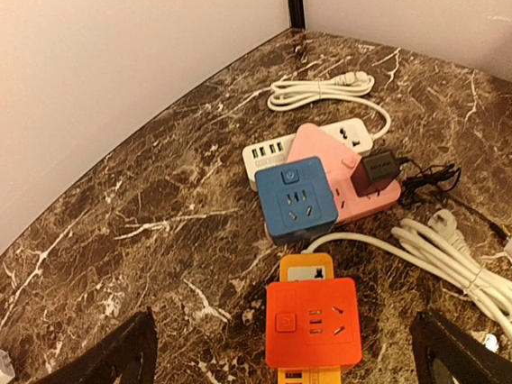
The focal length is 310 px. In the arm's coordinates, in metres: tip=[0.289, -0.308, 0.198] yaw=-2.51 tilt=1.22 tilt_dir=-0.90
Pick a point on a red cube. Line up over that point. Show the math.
Red cube: pixel (311, 321)
Spot straight below the gripper: (302, 372)
Gap right in the image ≈ 0.007 m
Gap up in the image ≈ 0.033 m
Image right, in the arm's axes = (cos(yaw), sin(yaw)) = (cos(-2.51), sin(-2.51)) = (-0.807, -0.590)
Image up, in the arm's axes = (-sin(yaw), cos(yaw)) = (0.590, -0.807)
Move = gap right · image right + gap up · image up = 0.007 · (-0.807, -0.590) + 0.033 · (0.590, -0.807) = (0.014, -0.031) m
Goal = tip + move = (0.289, -0.308) + (0.014, -0.031) = (0.303, -0.339) m
Length of the move = √(0.014² + (-0.031)²) = 0.034 m
Lined up before the move (within 0.02 m)? 0.034 ≥ 0.02, so no
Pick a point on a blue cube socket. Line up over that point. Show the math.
Blue cube socket: pixel (295, 196)
Spot straight below the gripper: (302, 372)
Gap right in the image ≈ -0.001 m
Gap up in the image ≈ 0.137 m
Image right, in the arm's axes = (cos(yaw), sin(yaw)) = (cos(-2.51), sin(-2.51)) = (-0.807, -0.590)
Image up, in the arm's axes = (-sin(yaw), cos(yaw)) = (0.590, -0.807)
Move = gap right · image right + gap up · image up = -0.001 · (-0.807, -0.590) + 0.137 · (0.590, -0.807) = (0.082, -0.110) m
Goal = tip + move = (0.289, -0.308) + (0.082, -0.110) = (0.371, -0.418) m
Length of the move = √(0.082² + (-0.110)²) = 0.137 m
Lined up before the move (within 0.02 m)? 0.137 ≥ 0.02, so no
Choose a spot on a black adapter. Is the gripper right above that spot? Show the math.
Black adapter: pixel (379, 168)
Spot straight below the gripper: (302, 372)
Gap right in the image ≈ 0.077 m
Gap up in the image ≈ 0.168 m
Image right, in the arm's axes = (cos(yaw), sin(yaw)) = (cos(-2.51), sin(-2.51)) = (-0.807, -0.590)
Image up, in the arm's axes = (-sin(yaw), cos(yaw)) = (0.590, -0.807)
Move = gap right · image right + gap up · image up = 0.077 · (-0.807, -0.590) + 0.168 · (0.590, -0.807) = (0.037, -0.181) m
Goal = tip + move = (0.289, -0.308) + (0.037, -0.181) = (0.326, -0.489) m
Length of the move = √(0.037² + (-0.181)²) = 0.185 m
Lined up (within 0.02 m)? 0.185 ≥ 0.02, so no
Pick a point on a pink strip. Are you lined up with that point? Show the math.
Pink strip: pixel (338, 154)
Spot straight below the gripper: (302, 372)
Gap right in the image ≈ 0.046 m
Gap up in the image ≈ 0.219 m
Image right, in the arm's axes = (cos(yaw), sin(yaw)) = (cos(-2.51), sin(-2.51)) = (-0.807, -0.590)
Image up, in the arm's axes = (-sin(yaw), cos(yaw)) = (0.590, -0.807)
Move = gap right · image right + gap up · image up = 0.046 · (-0.807, -0.590) + 0.219 · (0.590, -0.807) = (0.092, -0.204) m
Goal = tip + move = (0.289, -0.308) + (0.092, -0.204) = (0.381, -0.512) m
Length of the move = √(0.092² + (-0.204)²) = 0.224 m
Lined up (within 0.02 m)? 0.224 ≥ 0.02, so no
